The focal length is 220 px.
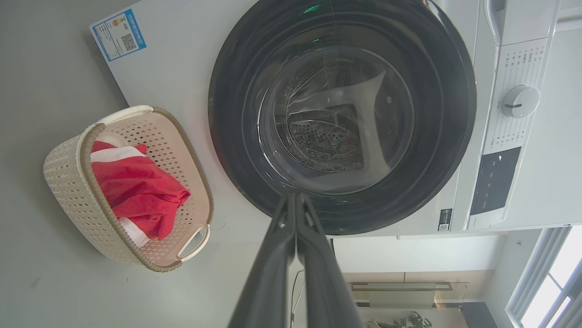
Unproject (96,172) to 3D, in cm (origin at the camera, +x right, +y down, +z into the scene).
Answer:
(-29.0, 2.0, 32.8)

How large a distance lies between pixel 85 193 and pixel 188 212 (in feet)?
0.758

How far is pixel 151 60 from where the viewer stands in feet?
1.281

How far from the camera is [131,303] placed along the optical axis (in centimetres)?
44.6

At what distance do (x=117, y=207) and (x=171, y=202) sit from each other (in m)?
0.071

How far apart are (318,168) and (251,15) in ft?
1.019

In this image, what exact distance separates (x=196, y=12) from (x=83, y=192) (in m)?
0.301

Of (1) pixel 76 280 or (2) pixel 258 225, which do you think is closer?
(1) pixel 76 280

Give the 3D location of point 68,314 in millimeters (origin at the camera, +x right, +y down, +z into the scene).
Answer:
(-351, 245, 333)

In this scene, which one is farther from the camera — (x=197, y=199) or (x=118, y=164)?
(x=197, y=199)

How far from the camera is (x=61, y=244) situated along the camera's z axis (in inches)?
13.35

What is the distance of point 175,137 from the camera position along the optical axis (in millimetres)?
427

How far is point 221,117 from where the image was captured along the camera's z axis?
1.315 ft

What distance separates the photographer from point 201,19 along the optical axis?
0.353 m

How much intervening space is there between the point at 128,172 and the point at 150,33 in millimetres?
233

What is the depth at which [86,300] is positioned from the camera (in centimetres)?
36.4

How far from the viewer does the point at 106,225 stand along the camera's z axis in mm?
280

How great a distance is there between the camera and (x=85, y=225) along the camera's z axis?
290 millimetres

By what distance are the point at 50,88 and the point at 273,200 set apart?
16.88 inches

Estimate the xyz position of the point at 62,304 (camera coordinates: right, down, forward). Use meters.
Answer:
(-0.354, 0.225, 0.326)
